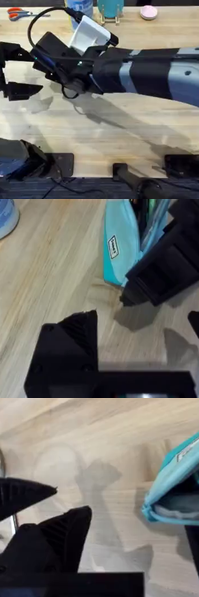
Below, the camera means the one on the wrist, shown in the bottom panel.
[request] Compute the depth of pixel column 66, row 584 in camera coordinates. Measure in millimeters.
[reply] 102 mm
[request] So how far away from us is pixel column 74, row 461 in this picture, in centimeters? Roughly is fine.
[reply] 35 cm
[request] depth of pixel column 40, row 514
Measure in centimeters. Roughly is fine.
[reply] 45 cm
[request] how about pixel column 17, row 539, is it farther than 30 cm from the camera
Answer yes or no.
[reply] no
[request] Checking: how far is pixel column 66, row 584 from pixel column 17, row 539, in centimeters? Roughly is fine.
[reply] 6 cm
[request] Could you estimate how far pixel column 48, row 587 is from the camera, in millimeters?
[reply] 102 mm
